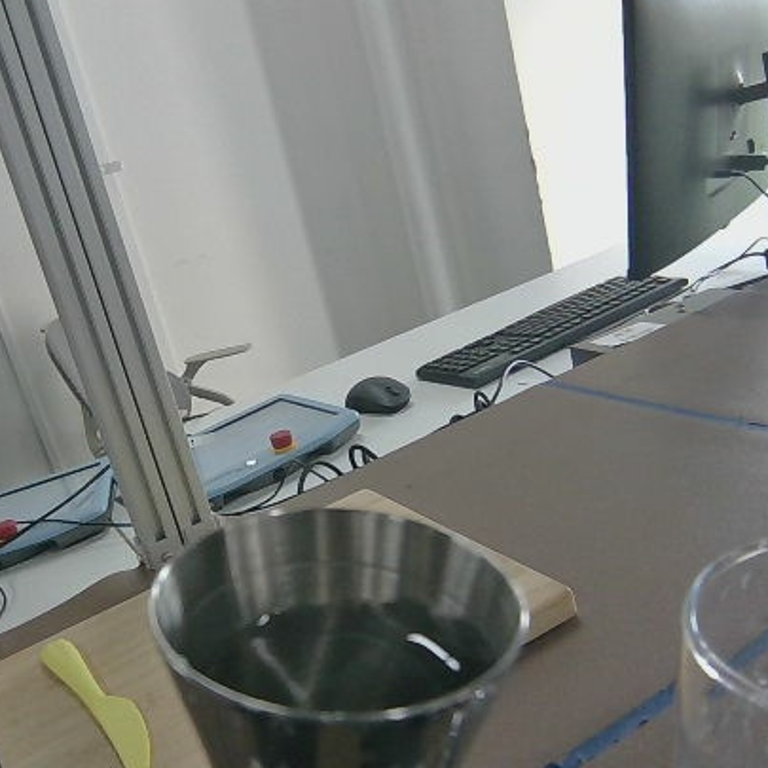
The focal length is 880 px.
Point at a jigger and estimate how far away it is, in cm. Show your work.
Position in the image: (334, 746)
Edge pixels: (173, 683), (497, 683)
Size in the image = 497 - 173 = 324 px
True size: about 6.0 cm
Depth = focal length * true size / size in the image = 880 * 6.0 / 324 = 16.3 cm
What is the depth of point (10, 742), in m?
0.518
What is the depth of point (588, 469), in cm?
67.3
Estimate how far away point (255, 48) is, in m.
2.651
